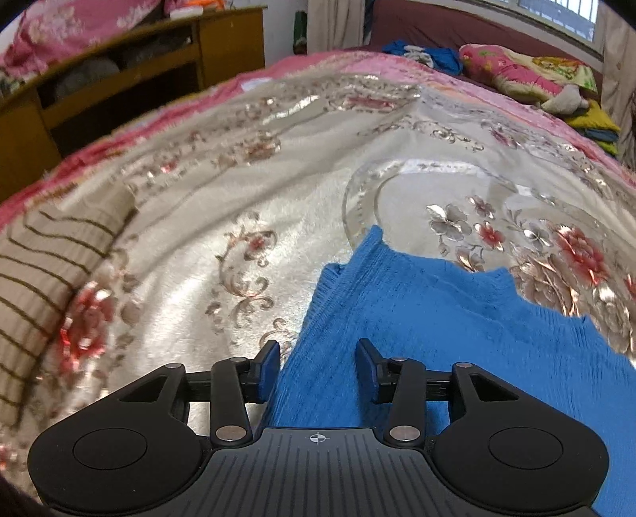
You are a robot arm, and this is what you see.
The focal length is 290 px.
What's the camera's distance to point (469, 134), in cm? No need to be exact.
Approximately 43 centimetres
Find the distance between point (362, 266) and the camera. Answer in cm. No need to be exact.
Approximately 19 centimetres
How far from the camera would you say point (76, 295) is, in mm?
Approximately 221 millimetres
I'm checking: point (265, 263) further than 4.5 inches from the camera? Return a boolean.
True
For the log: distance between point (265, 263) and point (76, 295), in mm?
Approximately 201 millimetres
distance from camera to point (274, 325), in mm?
Approximately 200 millimetres
